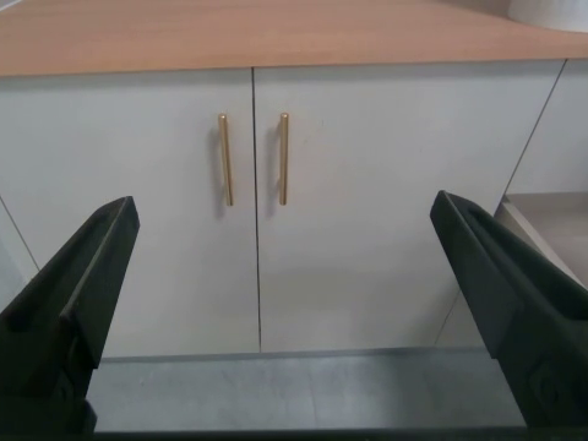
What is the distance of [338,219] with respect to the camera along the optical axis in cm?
63.1

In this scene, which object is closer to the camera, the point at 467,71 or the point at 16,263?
the point at 467,71

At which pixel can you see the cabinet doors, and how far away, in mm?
(381, 256), 697 mm

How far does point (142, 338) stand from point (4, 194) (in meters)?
0.396

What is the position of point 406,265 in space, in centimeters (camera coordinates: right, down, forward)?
(19.4, 7.9, 71.7)

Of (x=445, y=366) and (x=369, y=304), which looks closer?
(x=369, y=304)

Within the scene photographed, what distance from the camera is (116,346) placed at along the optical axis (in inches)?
31.48

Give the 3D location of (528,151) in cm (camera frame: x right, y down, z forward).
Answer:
(32.5, -9.6, 58.2)

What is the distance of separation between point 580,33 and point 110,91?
58.0 cm

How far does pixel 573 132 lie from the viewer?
574 millimetres

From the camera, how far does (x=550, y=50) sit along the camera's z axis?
49.9cm

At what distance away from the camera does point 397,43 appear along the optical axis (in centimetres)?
50.3

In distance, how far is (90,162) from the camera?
1.704ft

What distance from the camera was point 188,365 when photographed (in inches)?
37.24

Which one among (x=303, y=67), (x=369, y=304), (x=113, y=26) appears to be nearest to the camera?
(x=303, y=67)

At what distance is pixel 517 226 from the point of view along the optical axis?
62.7 cm

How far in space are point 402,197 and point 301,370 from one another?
539 mm

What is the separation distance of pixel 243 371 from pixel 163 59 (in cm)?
74.3
